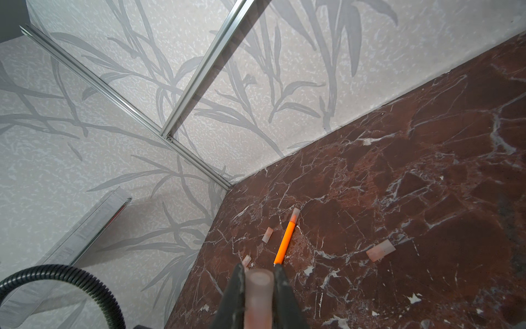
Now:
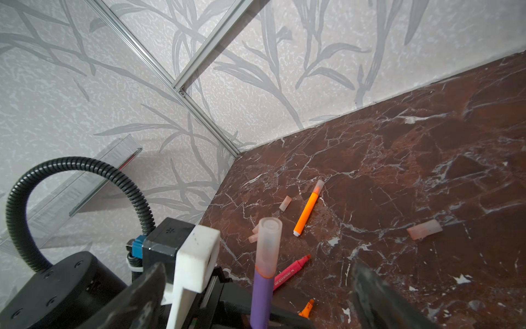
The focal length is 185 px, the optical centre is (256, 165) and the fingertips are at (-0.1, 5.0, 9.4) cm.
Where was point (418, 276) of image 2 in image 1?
[379, 299]
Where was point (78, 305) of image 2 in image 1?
out of view
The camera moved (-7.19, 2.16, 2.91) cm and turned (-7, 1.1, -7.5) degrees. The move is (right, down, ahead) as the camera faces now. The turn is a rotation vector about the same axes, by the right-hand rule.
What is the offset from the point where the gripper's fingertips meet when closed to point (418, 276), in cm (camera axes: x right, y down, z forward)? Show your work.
Match in image 1: (379, 299)
Lens distortion: small
Without the rotation = (379, 299) rotated by (7, -1.1, 7.5) degrees = (349, 279)
Shift in x = 349 - 418 = -69 px
Pixels from centre = 349 - 256 = 93 px
Depth = (focal length · move right - pixels from centre · move ahead) / shift = (185 · (-7.19) - 93 · 2.91) / (-69) = (-1330.15 - 270.63) / (-69) = -1600.78 / (-69) = 23.2 cm
Right of the camera ≈ 20.5 cm
Down from the camera ≈ 13.0 cm
From the fingertips = (right, down, depth) - fingertips = (20.5, 13.0, 23.2) - (-0.1, 5.0, 9.4) = (20.6, 8.0, 13.8) cm
Between the fingers? no
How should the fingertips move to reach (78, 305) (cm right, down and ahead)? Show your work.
Match in image 1: out of view, so can't triangulate
Estimated depth ≈ 13.6 cm
Right of the camera ≈ -13.1 cm
Down from the camera ≈ 9.6 cm
From the fingertips = (right, down, depth) - fingertips = (-13.1, 9.6, 13.6) - (-0.1, 5.0, 9.4) = (-13.0, 4.6, 4.2) cm
Between the fingers? no
